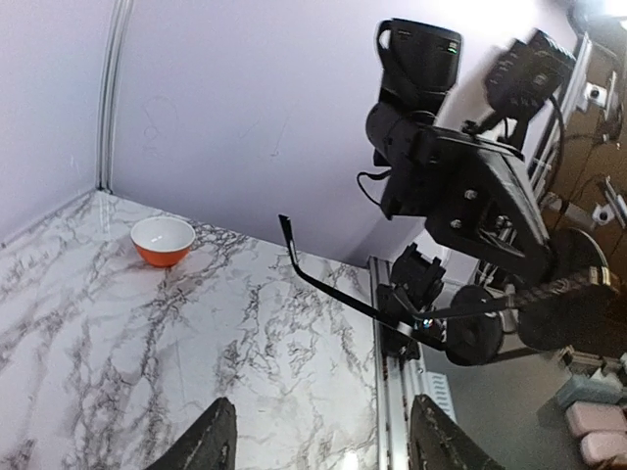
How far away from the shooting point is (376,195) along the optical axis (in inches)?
28.42

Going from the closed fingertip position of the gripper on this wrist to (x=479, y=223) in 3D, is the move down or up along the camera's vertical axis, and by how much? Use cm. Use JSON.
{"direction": "up", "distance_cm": 6.4}

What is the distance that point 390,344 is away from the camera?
52.6 cm

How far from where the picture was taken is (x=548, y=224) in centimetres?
65.9

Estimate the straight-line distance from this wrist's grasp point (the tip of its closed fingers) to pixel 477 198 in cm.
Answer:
14.6

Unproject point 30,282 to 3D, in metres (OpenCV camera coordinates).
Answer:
(-0.469, 0.066, 0.394)

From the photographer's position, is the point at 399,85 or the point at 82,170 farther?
the point at 82,170

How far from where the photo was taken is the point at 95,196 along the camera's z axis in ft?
2.202

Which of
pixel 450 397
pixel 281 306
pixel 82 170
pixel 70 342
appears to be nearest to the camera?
pixel 70 342

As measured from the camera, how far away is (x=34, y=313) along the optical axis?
354 millimetres

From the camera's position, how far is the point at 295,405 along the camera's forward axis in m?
0.386

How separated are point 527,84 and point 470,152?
0.053m

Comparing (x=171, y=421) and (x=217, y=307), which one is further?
(x=217, y=307)

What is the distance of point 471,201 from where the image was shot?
0.178 metres

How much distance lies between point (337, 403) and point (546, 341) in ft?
1.108

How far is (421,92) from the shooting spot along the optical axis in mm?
229

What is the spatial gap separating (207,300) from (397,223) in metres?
0.452

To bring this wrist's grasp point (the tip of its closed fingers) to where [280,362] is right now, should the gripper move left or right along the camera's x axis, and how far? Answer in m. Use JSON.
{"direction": "left", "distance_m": 0.056}

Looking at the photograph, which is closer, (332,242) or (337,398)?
(337,398)

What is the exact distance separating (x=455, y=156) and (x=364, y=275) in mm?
545

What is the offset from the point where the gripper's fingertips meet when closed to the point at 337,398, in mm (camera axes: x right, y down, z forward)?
(23, 157, 320)

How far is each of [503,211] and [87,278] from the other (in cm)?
56.9

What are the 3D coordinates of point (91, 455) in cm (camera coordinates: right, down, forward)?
(-23.9, 22.4, 23.9)

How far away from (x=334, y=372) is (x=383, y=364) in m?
0.088

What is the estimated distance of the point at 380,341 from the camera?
0.538m

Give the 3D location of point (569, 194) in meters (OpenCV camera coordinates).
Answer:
(0.604, -0.115, 0.637)

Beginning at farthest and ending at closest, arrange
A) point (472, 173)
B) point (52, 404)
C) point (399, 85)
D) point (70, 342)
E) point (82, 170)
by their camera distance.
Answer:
point (82, 170) → point (70, 342) → point (52, 404) → point (399, 85) → point (472, 173)
